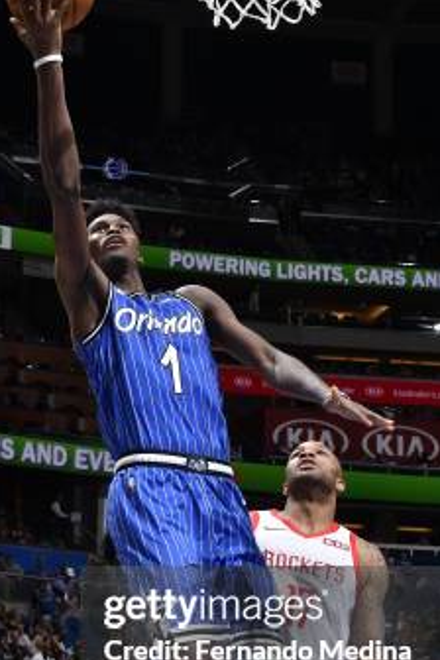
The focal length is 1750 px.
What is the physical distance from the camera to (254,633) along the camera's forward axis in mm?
5186

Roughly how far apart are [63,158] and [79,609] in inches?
811

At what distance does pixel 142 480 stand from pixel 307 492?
1.48m

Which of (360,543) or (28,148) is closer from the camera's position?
(360,543)

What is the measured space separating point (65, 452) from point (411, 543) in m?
9.46

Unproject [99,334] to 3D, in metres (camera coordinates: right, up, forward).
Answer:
(-0.37, -0.01, 5.30)

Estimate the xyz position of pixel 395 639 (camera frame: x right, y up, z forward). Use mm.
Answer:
(2654, -4663, 26321)

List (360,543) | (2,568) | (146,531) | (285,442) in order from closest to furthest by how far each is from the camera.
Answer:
(146,531) → (360,543) → (2,568) → (285,442)

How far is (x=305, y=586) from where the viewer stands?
6.56 m

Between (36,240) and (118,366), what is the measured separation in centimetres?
2605

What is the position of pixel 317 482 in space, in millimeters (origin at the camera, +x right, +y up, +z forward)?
(367, -574, 6608)

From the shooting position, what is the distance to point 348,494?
32553 mm

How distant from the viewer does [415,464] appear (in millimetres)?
32991

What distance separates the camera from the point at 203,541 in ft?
17.2

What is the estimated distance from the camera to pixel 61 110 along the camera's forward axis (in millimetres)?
5070

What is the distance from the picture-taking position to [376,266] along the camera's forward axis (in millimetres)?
34083

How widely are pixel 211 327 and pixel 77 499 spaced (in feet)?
89.0

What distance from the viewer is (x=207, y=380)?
552 cm

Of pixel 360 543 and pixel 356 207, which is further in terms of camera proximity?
pixel 356 207

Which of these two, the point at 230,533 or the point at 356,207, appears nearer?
the point at 230,533

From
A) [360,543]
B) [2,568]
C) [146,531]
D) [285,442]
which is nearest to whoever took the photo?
[146,531]

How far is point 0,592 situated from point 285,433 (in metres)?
10.4

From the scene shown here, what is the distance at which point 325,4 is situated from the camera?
38.7 m
